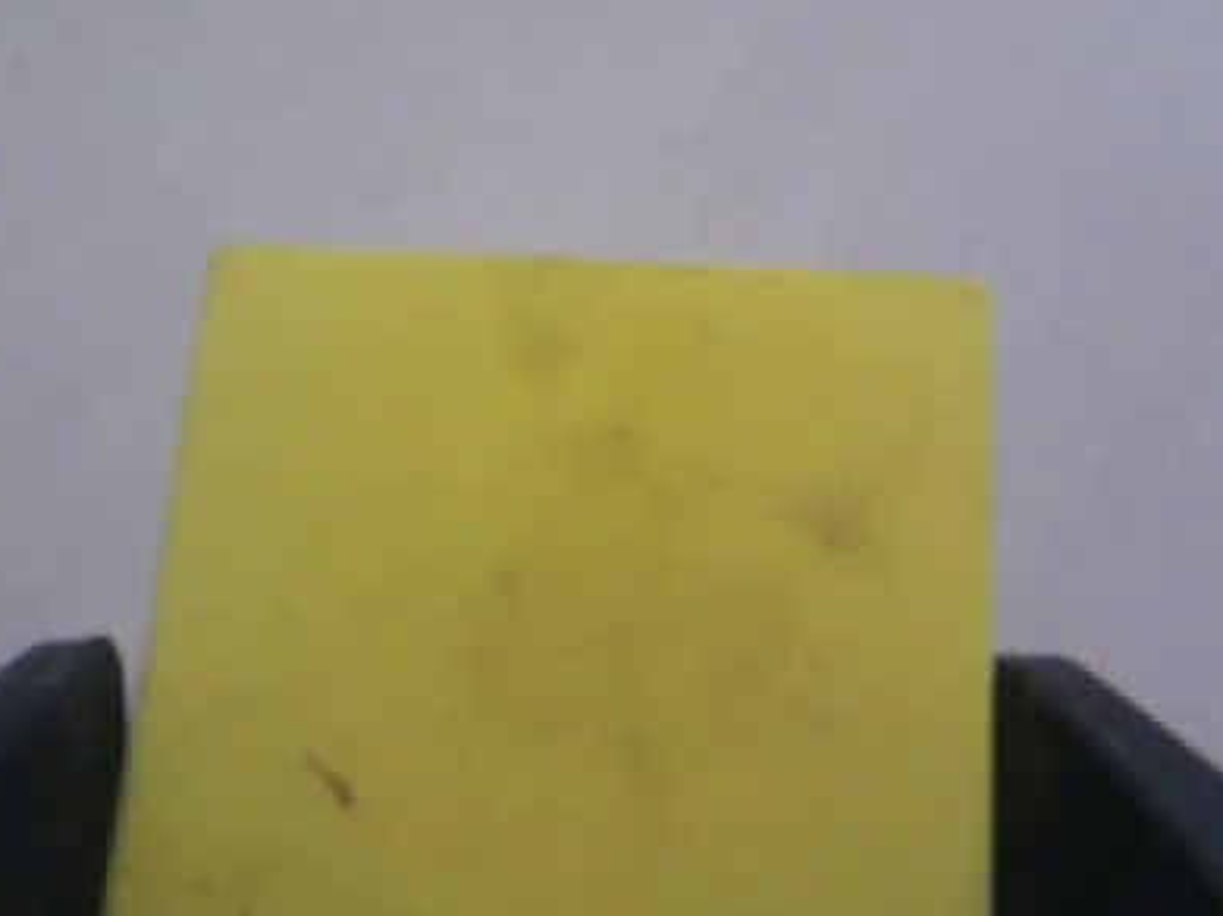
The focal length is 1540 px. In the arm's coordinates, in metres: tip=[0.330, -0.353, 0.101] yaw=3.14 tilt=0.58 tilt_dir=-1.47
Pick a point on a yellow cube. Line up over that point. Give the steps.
Yellow cube: pixel (562, 782)
Going straight down, the gripper lands at: (574, 762)
Error right in the image ≈ 0.001 m
Error up in the image ≈ 0.000 m
Image right, in the arm's axes = (cos(yaw), sin(yaw)) = (cos(3.14), sin(3.14)) = (-1.000, 0.002)
Image up, in the arm's axes = (-sin(yaw), cos(yaw)) = (-0.002, -1.000)
Move = error right × image right + error up × image up = 0.001 × (-1.000, 0.002) + 0.000 × (-0.002, -1.000) = (-0.001, 0.000) m
Goal = tip + move = (0.330, -0.353) + (-0.001, 0.000) = (0.329, -0.353) m
Distance to move = √((-0.001)² + 0.000²) = 0.001 m
Already lined up (within 0.02 m)? 0.001 < 0.02, so yes
